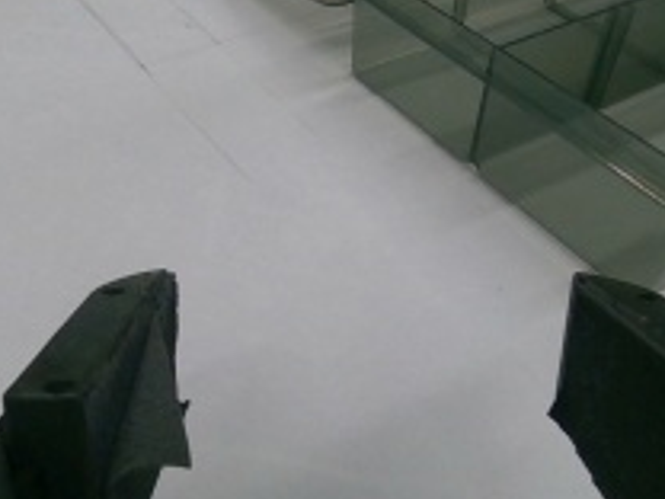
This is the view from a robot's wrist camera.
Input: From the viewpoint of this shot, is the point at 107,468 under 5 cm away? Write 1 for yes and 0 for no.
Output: 0
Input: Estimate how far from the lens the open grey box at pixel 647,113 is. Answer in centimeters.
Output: 23.6 cm.
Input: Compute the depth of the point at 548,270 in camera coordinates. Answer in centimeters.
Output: 18.5 cm.
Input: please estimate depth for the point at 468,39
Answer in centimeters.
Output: 18.8 cm.
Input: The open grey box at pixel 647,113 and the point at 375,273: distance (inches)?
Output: 4.7 in.
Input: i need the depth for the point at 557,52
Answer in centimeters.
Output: 19.9 cm.
